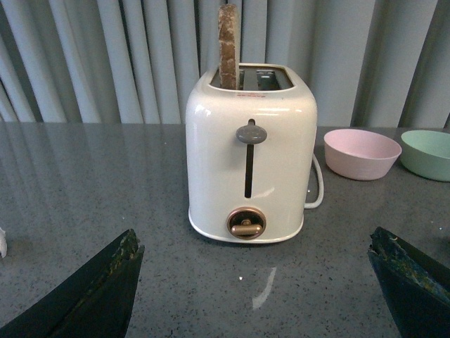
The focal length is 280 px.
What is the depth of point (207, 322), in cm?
23.2
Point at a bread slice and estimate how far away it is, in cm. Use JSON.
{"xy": [228, 15], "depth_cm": 27.8}
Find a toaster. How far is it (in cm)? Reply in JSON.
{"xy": [250, 134], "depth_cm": 21.3}
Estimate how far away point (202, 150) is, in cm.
25.5
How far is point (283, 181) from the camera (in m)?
0.261
